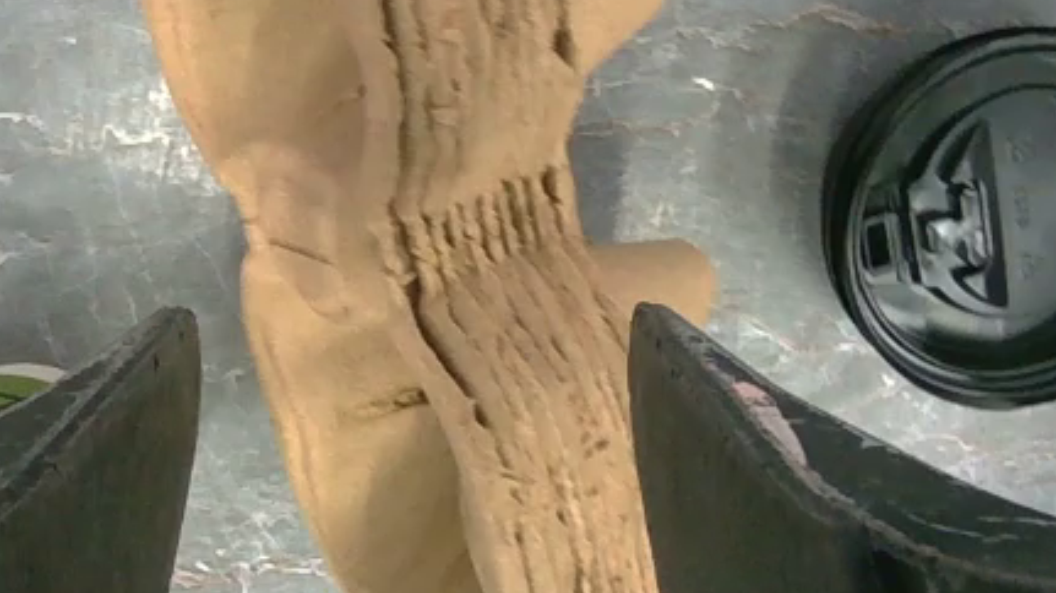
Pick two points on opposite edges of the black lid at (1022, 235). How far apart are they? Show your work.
Actual size: about 9.2 cm
Edge pixels: (1022, 30), (1022, 403)
Size in the image = 403 - 30 = 373 px
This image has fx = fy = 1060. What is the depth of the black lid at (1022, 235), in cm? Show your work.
Distance from the camera = focal length * actual size / size in the image = 1060 * 9.2 / 373 = 26.1 cm
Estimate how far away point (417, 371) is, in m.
0.181
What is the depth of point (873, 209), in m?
0.261
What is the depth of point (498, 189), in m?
0.191
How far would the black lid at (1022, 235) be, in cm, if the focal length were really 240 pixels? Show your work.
Distance from the camera = focal length * actual size / size in the image = 240 * 9.2 / 373 = 5.9 cm
